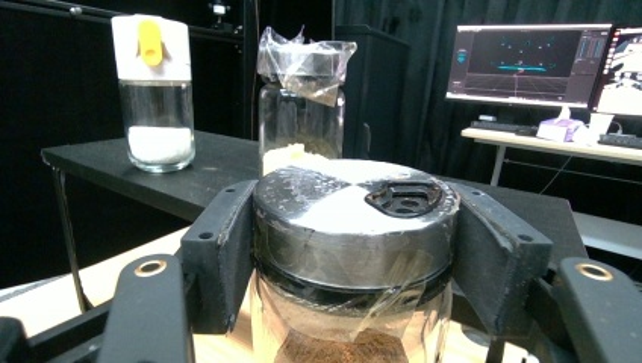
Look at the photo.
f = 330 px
Operator: Depth of the point at (601,215) from the viewer?
Robot: The image puts the point at (601,215) at a depth of 151.8 cm.
Operator: Depth of the point at (476,97) from the viewer?
Robot: The image puts the point at (476,97) at a depth of 162.5 cm.
Operator: Depth of the point at (330,248) from the viewer?
Robot: The image puts the point at (330,248) at a depth of 6.1 cm.
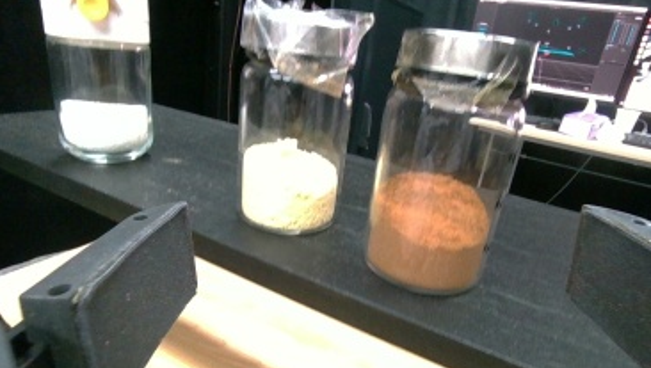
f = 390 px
Operator: Depth of the point at (650,41) from the viewer?
Robot: The image puts the point at (650,41) at a depth of 135.8 cm.
Operator: Depth of the point at (514,4) from the viewer?
Robot: The image puts the point at (514,4) at a depth of 153.1 cm.
Operator: Depth of the point at (2,221) from the viewer?
Robot: The image puts the point at (2,221) at a depth of 106.6 cm.
